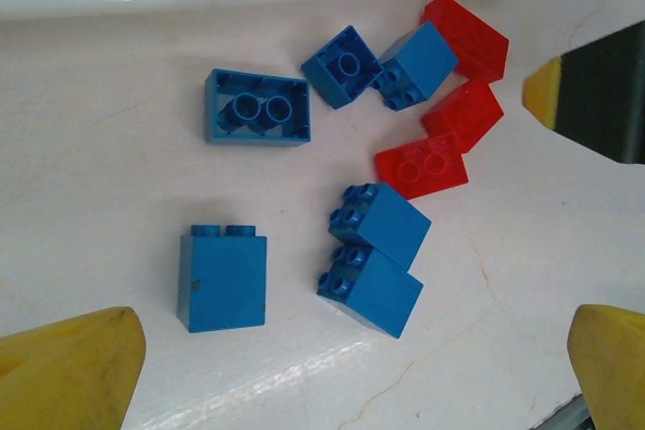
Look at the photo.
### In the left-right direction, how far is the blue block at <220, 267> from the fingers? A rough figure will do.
Left by 2 inches.

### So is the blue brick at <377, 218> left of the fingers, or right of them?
Right.

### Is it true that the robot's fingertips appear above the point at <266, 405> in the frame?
Yes.

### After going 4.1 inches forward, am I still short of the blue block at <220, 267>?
No.

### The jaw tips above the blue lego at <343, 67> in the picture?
No.

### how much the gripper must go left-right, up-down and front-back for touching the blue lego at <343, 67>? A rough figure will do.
Left by 0 inches, up by 1 inch, forward by 7 inches.

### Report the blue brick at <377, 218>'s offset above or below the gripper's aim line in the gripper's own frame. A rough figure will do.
The up/down offset of the blue brick at <377, 218> from the tool axis, in the tool frame, is 2 inches down.

